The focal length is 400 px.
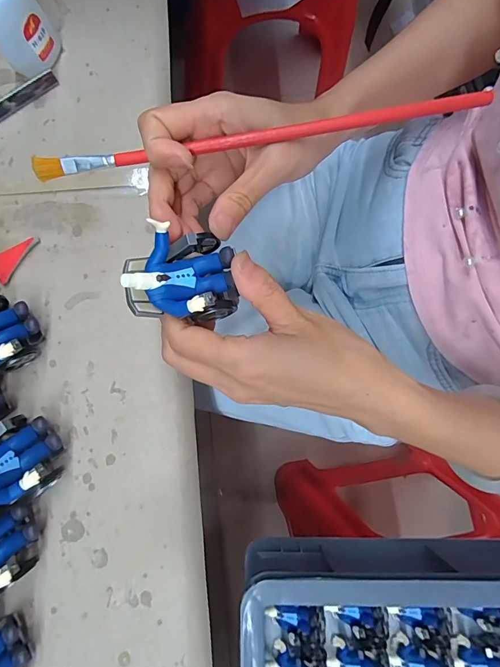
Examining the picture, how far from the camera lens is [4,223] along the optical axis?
279 mm

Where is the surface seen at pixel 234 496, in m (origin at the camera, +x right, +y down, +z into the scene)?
(-0.039, 0.396, 1.009)

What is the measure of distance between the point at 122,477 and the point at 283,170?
0.218 meters

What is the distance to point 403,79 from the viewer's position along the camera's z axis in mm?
267

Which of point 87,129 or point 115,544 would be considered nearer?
point 115,544

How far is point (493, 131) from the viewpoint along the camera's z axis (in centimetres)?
24.2

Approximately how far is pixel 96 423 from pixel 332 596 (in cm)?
25.8

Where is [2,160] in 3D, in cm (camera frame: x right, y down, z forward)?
(-19.0, -13.4, 28.6)

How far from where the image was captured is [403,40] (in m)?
0.271

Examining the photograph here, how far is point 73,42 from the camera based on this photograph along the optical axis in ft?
0.978

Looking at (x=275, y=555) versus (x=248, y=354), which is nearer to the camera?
(x=248, y=354)

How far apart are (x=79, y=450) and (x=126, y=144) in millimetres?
226

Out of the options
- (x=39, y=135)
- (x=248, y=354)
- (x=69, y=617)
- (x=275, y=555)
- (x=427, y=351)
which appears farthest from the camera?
(x=275, y=555)

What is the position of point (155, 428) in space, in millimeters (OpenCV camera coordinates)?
(-63, 62, 268)

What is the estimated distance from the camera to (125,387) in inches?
10.66

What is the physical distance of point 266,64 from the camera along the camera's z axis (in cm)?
130.7

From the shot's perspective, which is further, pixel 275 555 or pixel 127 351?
pixel 275 555

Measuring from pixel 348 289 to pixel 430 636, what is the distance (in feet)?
1.233

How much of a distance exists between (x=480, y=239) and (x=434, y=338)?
0.084m

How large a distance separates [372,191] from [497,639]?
490 millimetres

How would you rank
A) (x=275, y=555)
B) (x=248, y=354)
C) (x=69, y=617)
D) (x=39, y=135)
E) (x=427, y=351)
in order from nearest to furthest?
(x=248, y=354) < (x=69, y=617) < (x=39, y=135) < (x=427, y=351) < (x=275, y=555)

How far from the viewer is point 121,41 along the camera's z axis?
298mm

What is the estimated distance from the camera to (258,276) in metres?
0.207
